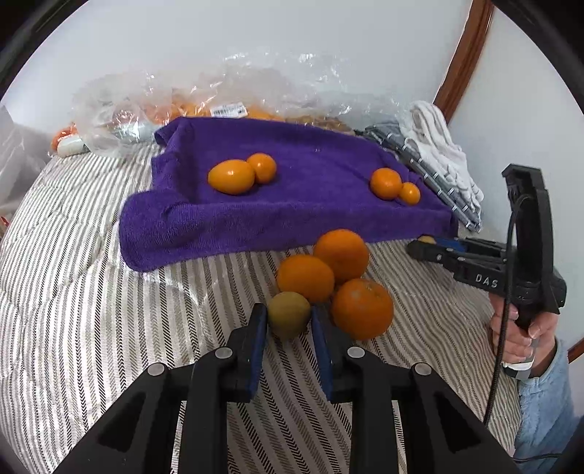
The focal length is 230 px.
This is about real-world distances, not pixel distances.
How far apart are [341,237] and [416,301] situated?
0.098m

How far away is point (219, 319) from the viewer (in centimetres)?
12.4

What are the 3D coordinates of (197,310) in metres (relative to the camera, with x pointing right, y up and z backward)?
(-0.055, -0.035, -0.124)

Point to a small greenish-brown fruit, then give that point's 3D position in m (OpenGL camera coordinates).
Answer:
(288, 314), at (0.000, -0.031, -0.111)

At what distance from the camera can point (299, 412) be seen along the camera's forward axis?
0.097 meters

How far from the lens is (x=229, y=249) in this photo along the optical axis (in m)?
0.154

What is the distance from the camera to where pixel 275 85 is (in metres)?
0.325

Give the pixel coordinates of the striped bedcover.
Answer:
(91, 310)

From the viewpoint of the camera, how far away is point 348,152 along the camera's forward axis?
340mm

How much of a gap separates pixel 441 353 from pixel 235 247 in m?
0.185

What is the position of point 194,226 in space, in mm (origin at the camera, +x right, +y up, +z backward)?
(-56, 16, -125)

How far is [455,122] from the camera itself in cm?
47.8

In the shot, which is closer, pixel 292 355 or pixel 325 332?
pixel 325 332

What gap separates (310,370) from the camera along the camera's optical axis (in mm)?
116

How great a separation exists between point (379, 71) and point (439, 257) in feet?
1.648

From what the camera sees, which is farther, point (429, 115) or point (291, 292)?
point (429, 115)

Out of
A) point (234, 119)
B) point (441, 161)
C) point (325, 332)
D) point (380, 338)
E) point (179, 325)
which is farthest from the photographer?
point (441, 161)

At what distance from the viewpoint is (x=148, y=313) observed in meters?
0.112

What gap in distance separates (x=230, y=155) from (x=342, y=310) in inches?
8.45
